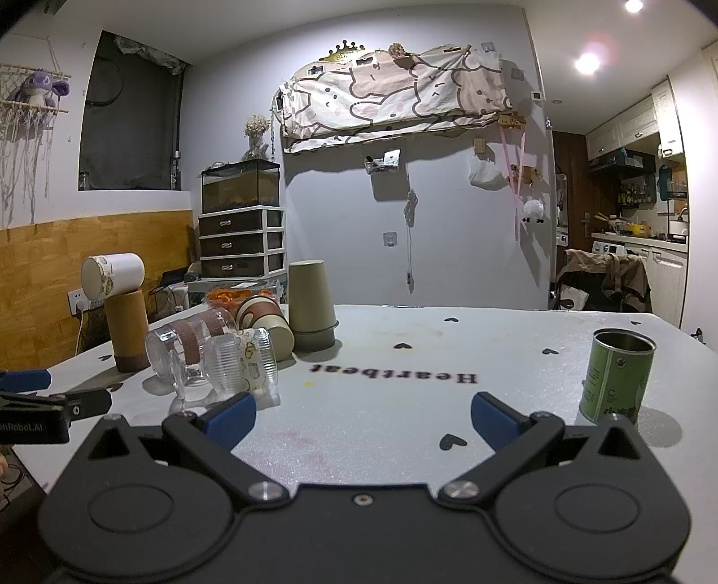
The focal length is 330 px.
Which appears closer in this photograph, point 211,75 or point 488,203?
point 488,203

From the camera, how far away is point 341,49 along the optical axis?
1110 millimetres

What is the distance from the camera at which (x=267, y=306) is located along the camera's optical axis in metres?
0.49

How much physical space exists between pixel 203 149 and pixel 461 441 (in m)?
1.71

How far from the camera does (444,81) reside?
1.04 metres

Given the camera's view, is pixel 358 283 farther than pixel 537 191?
Yes

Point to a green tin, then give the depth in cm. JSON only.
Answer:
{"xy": [617, 375], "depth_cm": 23.6}

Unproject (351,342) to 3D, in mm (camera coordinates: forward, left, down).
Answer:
(528, 24, 48)

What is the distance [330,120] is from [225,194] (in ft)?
1.71

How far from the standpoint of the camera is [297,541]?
43 mm

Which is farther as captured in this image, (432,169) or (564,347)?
(432,169)

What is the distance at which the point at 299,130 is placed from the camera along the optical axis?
1210 mm

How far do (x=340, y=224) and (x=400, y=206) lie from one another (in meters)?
0.25

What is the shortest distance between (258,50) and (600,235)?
9.904 ft

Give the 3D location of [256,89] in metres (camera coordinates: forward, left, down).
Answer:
(1.249, 0.519, -1.045)

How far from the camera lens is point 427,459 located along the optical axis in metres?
0.25

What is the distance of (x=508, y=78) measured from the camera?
98.3cm

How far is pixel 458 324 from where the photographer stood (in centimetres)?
59.8
